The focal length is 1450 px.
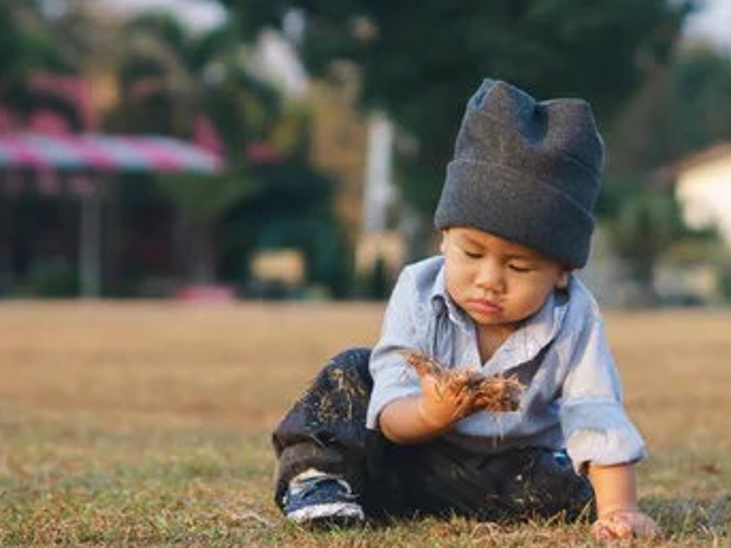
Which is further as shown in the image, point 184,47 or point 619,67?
point 184,47

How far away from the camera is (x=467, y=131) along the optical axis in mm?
2867

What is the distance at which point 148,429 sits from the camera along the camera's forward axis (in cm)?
550

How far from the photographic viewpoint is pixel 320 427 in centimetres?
299

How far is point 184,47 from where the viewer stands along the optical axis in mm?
29789

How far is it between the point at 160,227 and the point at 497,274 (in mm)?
27351

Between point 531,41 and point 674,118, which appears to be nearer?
point 531,41

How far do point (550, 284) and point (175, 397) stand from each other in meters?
4.51

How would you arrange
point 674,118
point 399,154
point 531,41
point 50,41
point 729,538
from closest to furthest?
point 729,538 < point 531,41 < point 399,154 < point 50,41 < point 674,118

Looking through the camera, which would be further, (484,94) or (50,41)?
(50,41)

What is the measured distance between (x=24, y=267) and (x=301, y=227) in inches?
218

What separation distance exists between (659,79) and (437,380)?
164 feet

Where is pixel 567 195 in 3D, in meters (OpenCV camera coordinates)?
(0.39, -0.15, 2.78)

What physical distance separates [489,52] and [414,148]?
3.42 meters

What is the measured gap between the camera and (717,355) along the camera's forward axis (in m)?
11.6

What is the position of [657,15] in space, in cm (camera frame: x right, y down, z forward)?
(440, -389, 2186)

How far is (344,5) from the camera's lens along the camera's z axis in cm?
2183

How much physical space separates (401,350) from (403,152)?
22.8 m

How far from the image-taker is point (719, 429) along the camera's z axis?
18.7 ft

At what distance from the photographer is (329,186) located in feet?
97.6

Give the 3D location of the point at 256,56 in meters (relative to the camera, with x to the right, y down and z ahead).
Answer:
(-2.73, -5.46, 36.26)

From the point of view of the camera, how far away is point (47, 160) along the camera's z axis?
24.2m

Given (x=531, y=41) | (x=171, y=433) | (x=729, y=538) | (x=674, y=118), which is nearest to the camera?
(x=729, y=538)
